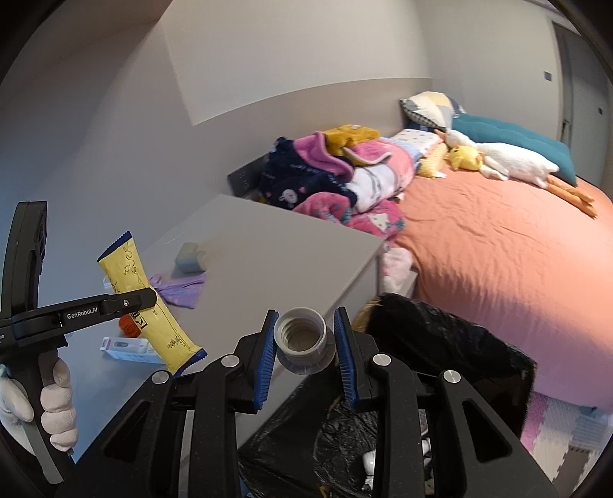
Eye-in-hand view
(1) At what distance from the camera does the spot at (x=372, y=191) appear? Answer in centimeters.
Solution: 69.5
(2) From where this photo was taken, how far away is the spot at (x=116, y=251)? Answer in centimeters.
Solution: 16.6
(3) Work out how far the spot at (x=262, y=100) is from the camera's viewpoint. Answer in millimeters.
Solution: 600
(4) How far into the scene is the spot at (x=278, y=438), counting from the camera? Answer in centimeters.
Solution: 26.8
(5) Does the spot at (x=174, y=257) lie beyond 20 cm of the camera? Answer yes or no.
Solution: Yes
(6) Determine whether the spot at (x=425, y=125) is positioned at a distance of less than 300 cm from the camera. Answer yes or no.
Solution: Yes
